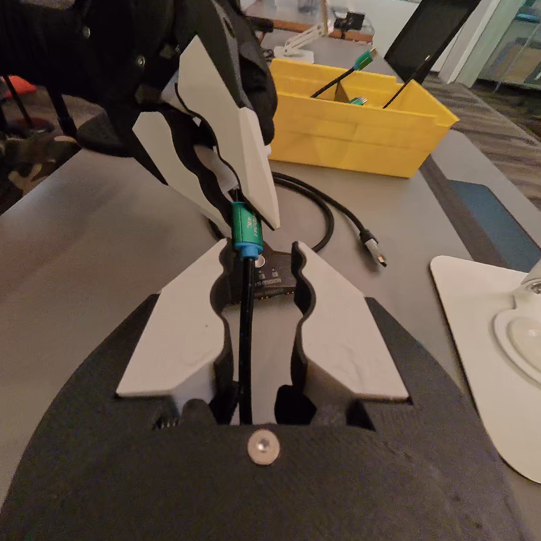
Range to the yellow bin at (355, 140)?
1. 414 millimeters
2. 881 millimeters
1. 414 millimeters

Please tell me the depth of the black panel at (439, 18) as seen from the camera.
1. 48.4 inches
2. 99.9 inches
1. 48.4 inches

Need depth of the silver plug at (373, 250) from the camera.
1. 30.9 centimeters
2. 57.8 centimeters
1. 30.9 centimeters

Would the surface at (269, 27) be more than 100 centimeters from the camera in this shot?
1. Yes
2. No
1. Yes

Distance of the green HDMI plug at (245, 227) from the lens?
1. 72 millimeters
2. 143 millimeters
2. 143 millimeters

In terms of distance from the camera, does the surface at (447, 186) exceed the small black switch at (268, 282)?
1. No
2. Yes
2. Yes

